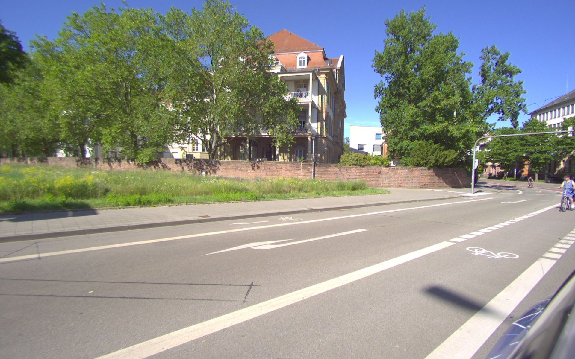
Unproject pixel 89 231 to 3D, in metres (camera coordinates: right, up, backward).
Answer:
(-4.85, -1.33, -7.43)

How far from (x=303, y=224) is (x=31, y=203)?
27.9 feet

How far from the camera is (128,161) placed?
36.5 metres

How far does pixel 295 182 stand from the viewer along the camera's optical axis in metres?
19.6

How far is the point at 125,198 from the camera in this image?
35.8 feet

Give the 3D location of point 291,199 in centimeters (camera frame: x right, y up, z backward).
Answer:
(42, -116, -1515)

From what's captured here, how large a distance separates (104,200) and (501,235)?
40.5 feet

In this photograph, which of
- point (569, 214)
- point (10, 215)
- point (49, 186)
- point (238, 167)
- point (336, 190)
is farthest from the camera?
point (238, 167)

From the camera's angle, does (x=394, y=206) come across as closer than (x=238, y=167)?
Yes

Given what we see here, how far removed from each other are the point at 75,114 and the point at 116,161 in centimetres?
773

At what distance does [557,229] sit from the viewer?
899 cm

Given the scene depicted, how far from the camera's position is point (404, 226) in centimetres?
888

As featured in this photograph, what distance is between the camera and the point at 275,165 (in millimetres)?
30612

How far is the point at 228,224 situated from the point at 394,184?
25.5m

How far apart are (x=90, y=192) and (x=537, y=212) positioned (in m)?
18.8

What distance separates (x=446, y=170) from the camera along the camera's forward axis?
110 feet

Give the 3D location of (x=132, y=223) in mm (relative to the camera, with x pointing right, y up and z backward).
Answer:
(-4174, -1245, -8200)

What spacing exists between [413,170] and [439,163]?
3824mm

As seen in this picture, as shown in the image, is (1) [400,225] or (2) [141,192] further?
(2) [141,192]

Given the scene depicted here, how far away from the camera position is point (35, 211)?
8971 mm

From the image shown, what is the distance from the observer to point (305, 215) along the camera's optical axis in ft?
36.3

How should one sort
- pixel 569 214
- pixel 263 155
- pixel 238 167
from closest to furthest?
pixel 569 214 < pixel 238 167 < pixel 263 155

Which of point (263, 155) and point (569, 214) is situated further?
point (263, 155)
